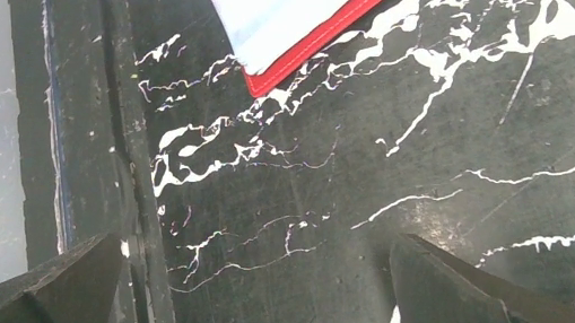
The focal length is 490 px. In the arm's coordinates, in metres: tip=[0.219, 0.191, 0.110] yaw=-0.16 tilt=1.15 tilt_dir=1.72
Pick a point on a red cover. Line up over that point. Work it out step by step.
Red cover: at (261, 83)
Spot straight below the gripper: (374, 252)
Error right in the image ≈ -0.058 m
Error up in the image ≈ 0.095 m
Image right, in the arm's axes = (cos(yaw), sin(yaw)) = (cos(-0.16), sin(-0.16)) = (0.987, -0.159)
Image up, in the arm's axes = (-sin(yaw), cos(yaw)) = (0.159, 0.987)
Move = error right × image right + error up × image up = -0.058 × (0.987, -0.159) + 0.095 × (0.159, 0.987) = (-0.042, 0.103) m
Target = tip + move = (0.219, 0.191) + (-0.042, 0.103) = (0.177, 0.294) m
Distance to move = √((-0.042)² + 0.103²) = 0.111 m
Lined up before moving (within 0.02 m)? 0.111 ≥ 0.02, so no
